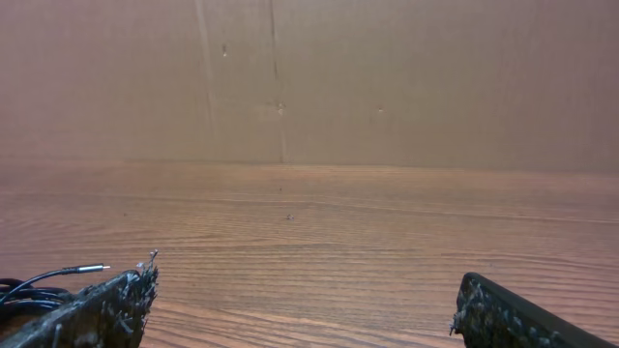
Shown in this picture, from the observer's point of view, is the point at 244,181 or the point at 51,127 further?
the point at 51,127

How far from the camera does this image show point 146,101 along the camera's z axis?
0.655 m

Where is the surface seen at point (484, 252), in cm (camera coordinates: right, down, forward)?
(21.2, 9.6, 37.2)

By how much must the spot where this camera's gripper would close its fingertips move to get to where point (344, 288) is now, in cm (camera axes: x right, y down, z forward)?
(4.1, 9.0, 24.1)

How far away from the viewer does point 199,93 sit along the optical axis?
24.65 inches

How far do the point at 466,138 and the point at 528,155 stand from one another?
0.111 metres

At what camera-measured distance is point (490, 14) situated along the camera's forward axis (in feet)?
1.594

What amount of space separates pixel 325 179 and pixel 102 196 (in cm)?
40.9

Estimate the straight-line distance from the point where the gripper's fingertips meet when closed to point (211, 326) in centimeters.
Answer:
25.4

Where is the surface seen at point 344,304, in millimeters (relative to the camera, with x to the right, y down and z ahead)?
(38, 133, 317)

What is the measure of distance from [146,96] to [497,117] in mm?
677

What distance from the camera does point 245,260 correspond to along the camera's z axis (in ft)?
1.268

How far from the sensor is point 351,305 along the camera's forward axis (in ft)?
1.030

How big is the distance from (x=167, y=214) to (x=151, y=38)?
350mm

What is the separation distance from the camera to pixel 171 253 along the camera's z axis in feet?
1.335

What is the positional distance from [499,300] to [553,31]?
0.580m

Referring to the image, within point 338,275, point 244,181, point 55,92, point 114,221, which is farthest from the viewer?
point 55,92

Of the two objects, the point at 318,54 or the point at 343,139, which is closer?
the point at 318,54

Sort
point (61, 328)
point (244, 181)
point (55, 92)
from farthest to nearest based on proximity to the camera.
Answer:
point (55, 92), point (244, 181), point (61, 328)

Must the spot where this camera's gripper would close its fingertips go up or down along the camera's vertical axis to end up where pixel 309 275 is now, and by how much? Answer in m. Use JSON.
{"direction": "down", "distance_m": 0.083}

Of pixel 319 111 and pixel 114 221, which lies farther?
pixel 319 111

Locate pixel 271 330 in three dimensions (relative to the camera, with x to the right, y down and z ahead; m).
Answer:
(-0.033, 0.148, 0.294)

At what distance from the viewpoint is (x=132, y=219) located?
0.488m

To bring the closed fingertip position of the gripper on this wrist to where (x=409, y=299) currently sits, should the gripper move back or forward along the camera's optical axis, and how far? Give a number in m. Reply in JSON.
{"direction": "forward", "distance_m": 0.222}

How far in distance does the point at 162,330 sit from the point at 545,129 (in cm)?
63.9

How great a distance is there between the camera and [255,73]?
59.0 centimetres

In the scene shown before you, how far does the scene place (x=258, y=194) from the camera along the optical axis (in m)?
0.541
